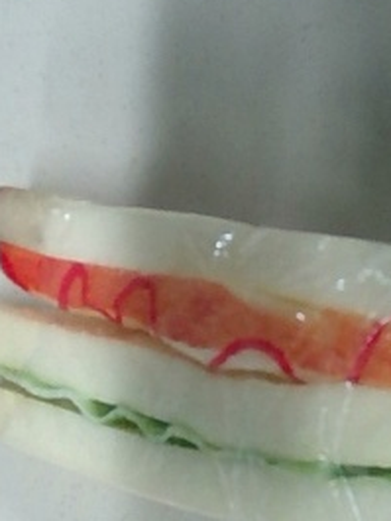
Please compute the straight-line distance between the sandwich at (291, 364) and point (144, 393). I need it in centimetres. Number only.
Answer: 2.7
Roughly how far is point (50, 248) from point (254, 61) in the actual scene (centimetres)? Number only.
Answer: 8.2
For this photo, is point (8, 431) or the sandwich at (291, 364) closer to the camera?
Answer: sandwich at (291, 364)
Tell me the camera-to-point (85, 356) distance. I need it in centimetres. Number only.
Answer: 13.6
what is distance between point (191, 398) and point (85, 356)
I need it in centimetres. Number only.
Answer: 2.2
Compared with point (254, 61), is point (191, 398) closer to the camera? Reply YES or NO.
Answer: YES.
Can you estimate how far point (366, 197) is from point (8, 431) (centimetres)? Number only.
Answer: 10.7
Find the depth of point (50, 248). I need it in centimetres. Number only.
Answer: 14.5
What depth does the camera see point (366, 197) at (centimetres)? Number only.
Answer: 19.8
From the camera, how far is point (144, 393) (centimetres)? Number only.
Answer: 13.0
